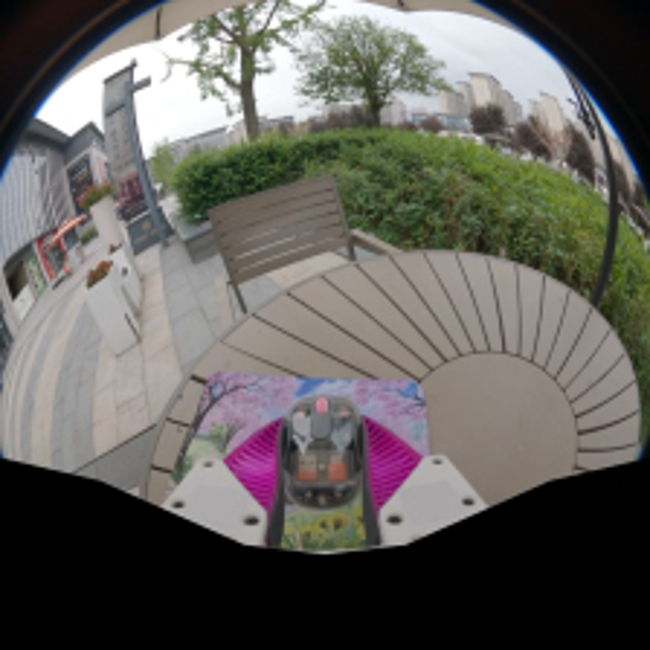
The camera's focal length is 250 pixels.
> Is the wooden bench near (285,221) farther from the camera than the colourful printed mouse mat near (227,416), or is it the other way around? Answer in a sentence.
The farther one is the wooden bench.
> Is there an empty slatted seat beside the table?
Yes, there is one.
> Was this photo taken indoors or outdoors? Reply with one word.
Outdoors
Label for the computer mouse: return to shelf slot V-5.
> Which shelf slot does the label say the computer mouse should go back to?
Slot V-5
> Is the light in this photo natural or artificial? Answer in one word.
Natural
